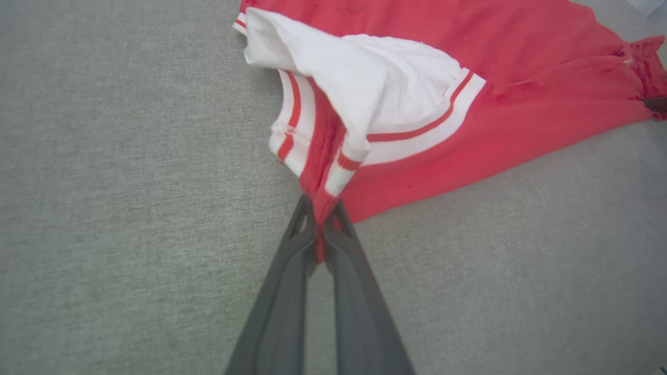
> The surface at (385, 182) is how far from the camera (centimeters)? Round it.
Approximately 15 centimeters.
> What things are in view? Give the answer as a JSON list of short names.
["red and white garment", "gripper jaws", "grey surface"]
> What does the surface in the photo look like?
It is a plain grey surface that looks like woven fabric.
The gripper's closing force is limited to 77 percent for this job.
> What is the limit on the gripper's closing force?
The gripper's closing force is limited to 77 percent.
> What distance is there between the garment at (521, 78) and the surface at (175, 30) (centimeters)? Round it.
About 28 centimeters.
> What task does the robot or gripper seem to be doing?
It seems to be gripping a piece of clothing, perhaps to fold or straighten it.
